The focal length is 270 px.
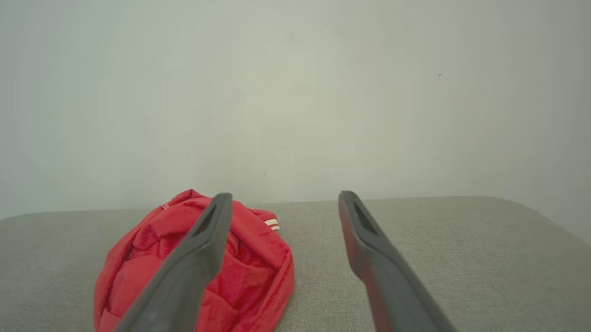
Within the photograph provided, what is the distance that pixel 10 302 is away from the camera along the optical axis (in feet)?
0.898

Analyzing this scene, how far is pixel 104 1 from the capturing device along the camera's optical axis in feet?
1.892

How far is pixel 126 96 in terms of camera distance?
0.625 meters

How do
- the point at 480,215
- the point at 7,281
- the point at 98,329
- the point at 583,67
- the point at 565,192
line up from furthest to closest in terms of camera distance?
the point at 565,192 > the point at 583,67 > the point at 480,215 > the point at 7,281 > the point at 98,329

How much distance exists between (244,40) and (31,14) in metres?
0.482

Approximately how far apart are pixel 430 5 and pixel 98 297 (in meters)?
0.678

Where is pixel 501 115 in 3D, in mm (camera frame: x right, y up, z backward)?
(445, 109, -581)

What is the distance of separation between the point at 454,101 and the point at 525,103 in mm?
151

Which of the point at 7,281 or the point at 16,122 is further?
the point at 16,122

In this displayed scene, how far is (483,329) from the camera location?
0.216 meters

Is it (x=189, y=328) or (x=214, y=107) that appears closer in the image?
(x=189, y=328)

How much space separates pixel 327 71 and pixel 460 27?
0.270 m

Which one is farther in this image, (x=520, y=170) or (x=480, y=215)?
(x=520, y=170)

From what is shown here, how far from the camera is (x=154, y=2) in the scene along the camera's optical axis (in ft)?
1.874

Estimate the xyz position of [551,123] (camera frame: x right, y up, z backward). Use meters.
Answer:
(0.557, 0.094, -0.574)

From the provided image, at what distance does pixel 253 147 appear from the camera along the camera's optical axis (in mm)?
639

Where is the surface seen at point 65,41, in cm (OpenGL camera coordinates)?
(-50.7, 27.6, -60.2)

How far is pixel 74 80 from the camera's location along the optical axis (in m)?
0.623

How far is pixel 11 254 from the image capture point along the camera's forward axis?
363 millimetres

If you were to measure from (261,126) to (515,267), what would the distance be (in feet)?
1.677

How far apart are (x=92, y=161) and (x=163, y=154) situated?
19.6 cm

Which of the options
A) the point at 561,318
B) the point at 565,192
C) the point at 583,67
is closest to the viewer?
the point at 561,318

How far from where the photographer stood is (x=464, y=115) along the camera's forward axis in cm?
58.7
